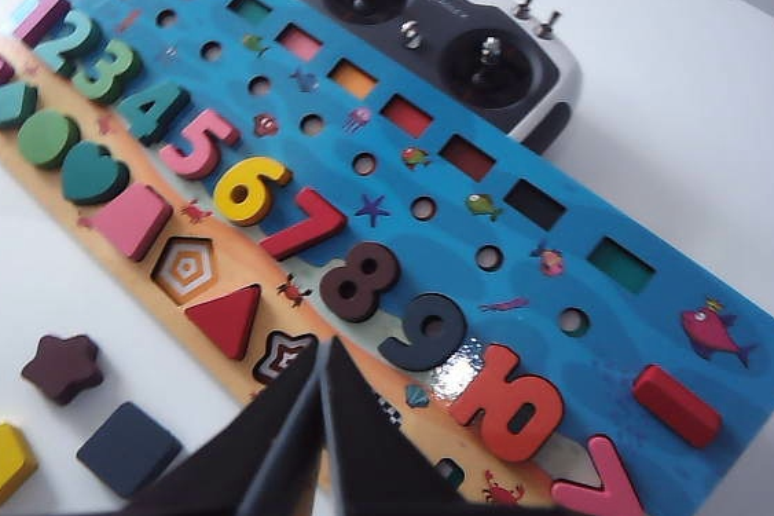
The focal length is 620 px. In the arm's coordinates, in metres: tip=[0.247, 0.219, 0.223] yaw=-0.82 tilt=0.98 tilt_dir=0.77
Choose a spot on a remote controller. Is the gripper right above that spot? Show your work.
Remote controller: pixel (477, 43)
Where the gripper would land: (324, 500)
Offset right in the picture: about 0.065 m
Offset up in the picture: about 0.227 m
Picture right, in the arm's axes = (cos(yaw), sin(yaw)) = (cos(-0.82), sin(-0.82)) = (0.682, -0.731)
Picture up, in the arm's axes = (-sin(yaw), cos(yaw)) = (0.731, 0.682)
Move = offset right * picture right + offset up * picture up = 0.065 * (0.682, -0.731) + 0.227 * (0.731, 0.682) = (0.210, 0.107) m
Target = tip + move = (0.247, 0.219) + (0.210, 0.107) = (0.457, 0.326) m
Distance to move = sqrt(0.210^2 + 0.107^2) = 0.236 m
Lined up (within 0.02 m)? 0.236 >= 0.02, so no
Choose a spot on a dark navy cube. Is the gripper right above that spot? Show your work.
Dark navy cube: pixel (128, 452)
Where the gripper would land: (324, 500)
Offset right in the picture: about -0.087 m
Offset up in the picture: about 0.013 m
Picture right, in the arm's axes = (cos(yaw), sin(yaw)) = (cos(-0.82), sin(-0.82)) = (0.682, -0.731)
Picture up, in the arm's axes = (-sin(yaw), cos(yaw)) = (0.731, 0.682)
Move = offset right * picture right + offset up * picture up = -0.087 * (0.682, -0.731) + 0.013 * (0.731, 0.682) = (-0.050, 0.072) m
Target = tip + move = (0.247, 0.219) + (-0.050, 0.072) = (0.197, 0.291) m
Distance to move = sqrt((-0.050)^2 + 0.072^2) = 0.088 m
Lined up (within 0.02 m)? 0.088 >= 0.02, so no
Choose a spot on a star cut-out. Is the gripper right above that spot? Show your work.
Star cut-out: pixel (61, 369)
Where the gripper would land: (324, 500)
Offset right in the picture: about -0.128 m
Offset up in the picture: about 0.049 m
Picture right, in the arm's axes = (cos(yaw), sin(yaw)) = (cos(-0.82), sin(-0.82)) = (0.682, -0.731)
Picture up, in the arm's axes = (-sin(yaw), cos(yaw)) = (0.731, 0.682)
Move = offset right * picture right + offset up * picture up = -0.128 * (0.682, -0.731) + 0.049 * (0.731, 0.682) = (-0.051, 0.127) m
Target = tip + move = (0.247, 0.219) + (-0.051, 0.127) = (0.196, 0.346) m
Distance to move = sqrt((-0.051)^2 + 0.127^2) = 0.137 m
Lined up (within 0.02 m)? 0.137 >= 0.02, so no
